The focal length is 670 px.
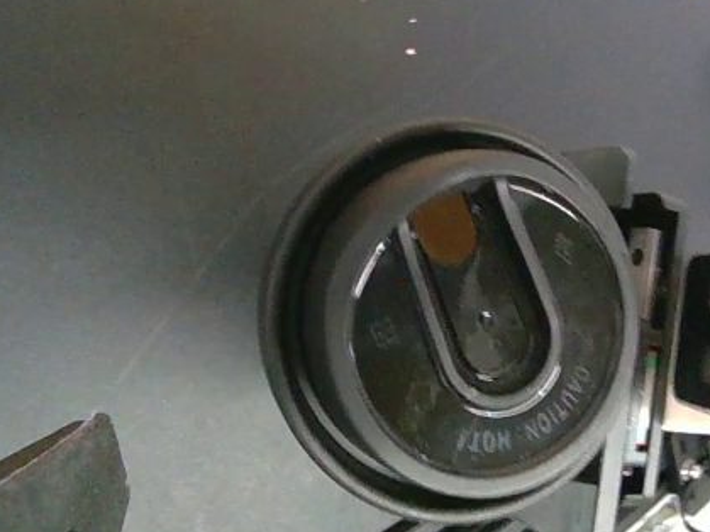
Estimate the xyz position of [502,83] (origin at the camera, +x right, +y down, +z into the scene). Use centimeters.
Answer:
(8.7, -10.8, 38.1)

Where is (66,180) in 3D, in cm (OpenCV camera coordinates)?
(-10.7, -3.2, 25.6)

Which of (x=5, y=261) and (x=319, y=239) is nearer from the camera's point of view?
(x=319, y=239)

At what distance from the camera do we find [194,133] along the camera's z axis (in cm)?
28.2

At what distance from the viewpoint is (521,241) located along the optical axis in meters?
0.14

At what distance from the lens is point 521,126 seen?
38.9 cm

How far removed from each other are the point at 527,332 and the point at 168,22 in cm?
21.1

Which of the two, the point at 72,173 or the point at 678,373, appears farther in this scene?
the point at 72,173

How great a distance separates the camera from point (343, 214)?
135mm

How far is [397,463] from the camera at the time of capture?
0.13 m

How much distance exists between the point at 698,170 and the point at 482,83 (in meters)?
0.24

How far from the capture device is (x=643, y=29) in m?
0.46

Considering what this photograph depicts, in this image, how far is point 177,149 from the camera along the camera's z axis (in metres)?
0.28

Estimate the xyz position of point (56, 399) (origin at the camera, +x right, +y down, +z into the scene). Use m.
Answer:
(-0.107, 0.048, 0.253)

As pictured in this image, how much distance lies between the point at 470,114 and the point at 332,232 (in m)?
0.26

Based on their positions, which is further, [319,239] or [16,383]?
[16,383]

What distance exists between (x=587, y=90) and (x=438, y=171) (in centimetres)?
33.9

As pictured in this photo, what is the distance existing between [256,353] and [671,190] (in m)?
0.34

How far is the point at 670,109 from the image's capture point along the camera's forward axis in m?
0.48

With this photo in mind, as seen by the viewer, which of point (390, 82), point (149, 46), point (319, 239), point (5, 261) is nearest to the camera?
point (319, 239)

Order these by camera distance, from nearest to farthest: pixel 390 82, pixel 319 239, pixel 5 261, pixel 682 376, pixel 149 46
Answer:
pixel 319 239
pixel 682 376
pixel 5 261
pixel 149 46
pixel 390 82

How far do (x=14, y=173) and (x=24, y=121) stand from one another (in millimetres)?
20

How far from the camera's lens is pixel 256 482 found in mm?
294
